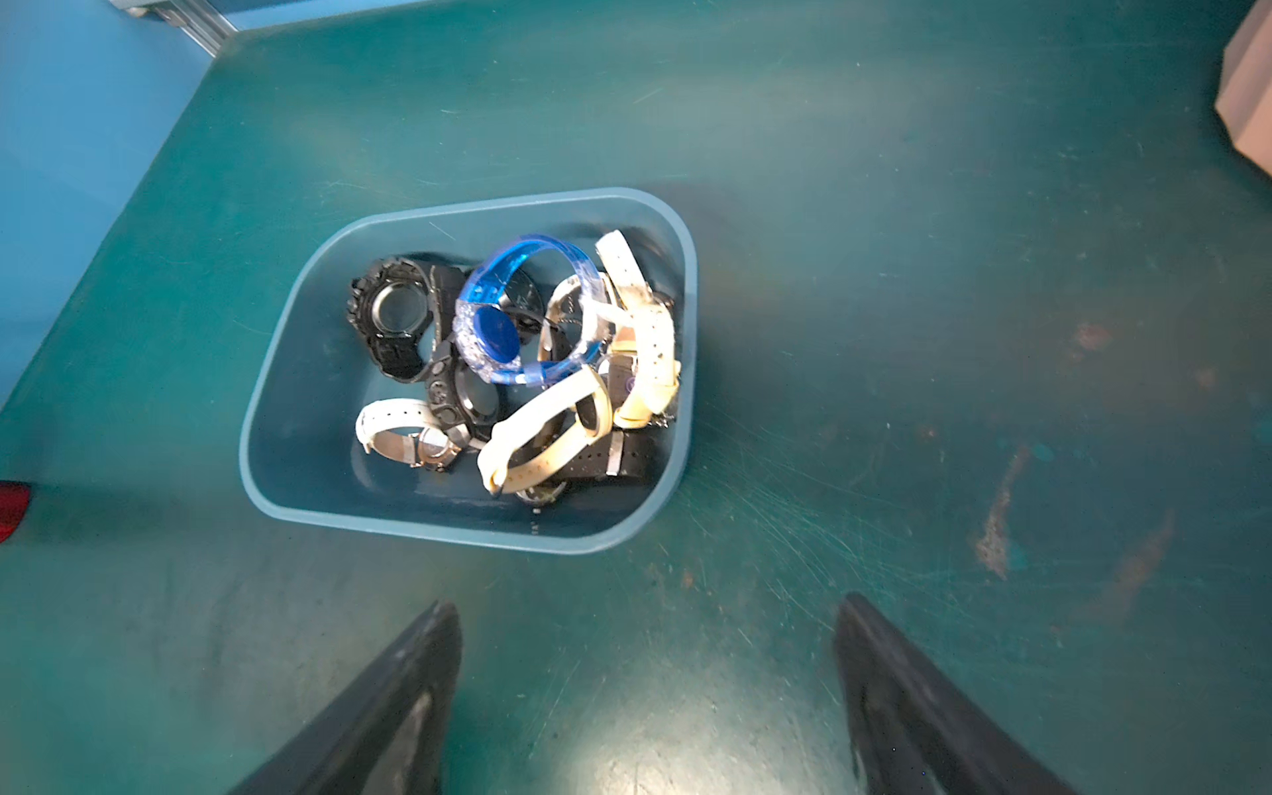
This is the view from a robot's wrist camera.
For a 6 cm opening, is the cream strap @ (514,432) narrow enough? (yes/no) Yes
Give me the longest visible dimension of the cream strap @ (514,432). 7.3 cm
